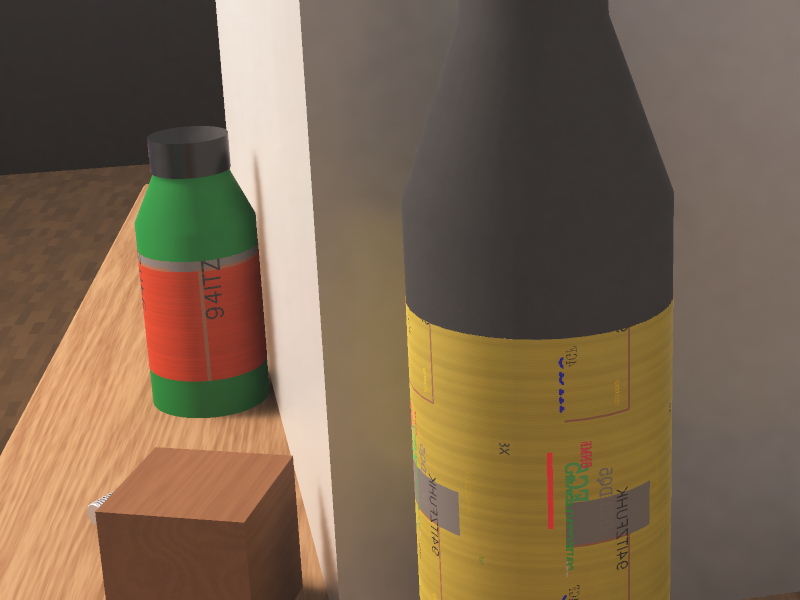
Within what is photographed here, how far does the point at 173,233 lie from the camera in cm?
56.4

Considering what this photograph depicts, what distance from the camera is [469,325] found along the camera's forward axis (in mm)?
325

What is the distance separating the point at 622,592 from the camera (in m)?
0.34

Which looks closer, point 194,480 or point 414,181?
point 414,181

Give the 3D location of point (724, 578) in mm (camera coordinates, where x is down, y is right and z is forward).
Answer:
(79, 92, 439)

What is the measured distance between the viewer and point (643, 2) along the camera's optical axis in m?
0.38

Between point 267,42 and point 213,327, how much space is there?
139 mm

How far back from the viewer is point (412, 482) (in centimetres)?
41.2

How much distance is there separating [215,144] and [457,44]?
253 mm

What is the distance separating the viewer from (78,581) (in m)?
0.47

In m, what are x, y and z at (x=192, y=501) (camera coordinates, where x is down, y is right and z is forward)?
(0.055, -0.057, 0.422)

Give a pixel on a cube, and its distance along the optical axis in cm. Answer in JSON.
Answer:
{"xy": [202, 528], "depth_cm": 41.2}

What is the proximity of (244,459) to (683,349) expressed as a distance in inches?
5.08

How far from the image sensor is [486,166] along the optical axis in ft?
1.04

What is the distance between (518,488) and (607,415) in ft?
0.08

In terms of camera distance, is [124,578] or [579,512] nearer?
[579,512]

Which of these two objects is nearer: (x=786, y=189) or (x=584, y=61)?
(x=584, y=61)

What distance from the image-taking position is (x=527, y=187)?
0.31m
